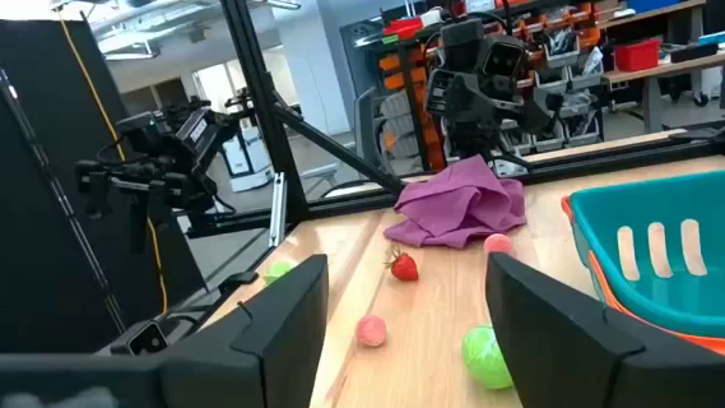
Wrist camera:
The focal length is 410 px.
Checking point 682,26 against the green ball near 486,353, the farther from the camera turns out to be point 682,26.
The image puts point 26,86 at a depth of 2.12 meters.
In the comparison between point 589,68 and point 316,15, the closer to the camera is point 589,68.
Out of point 698,309 and point 566,102, closest to the camera is point 698,309.
Judging by eye, point 315,97 is 5.28 meters from the camera.
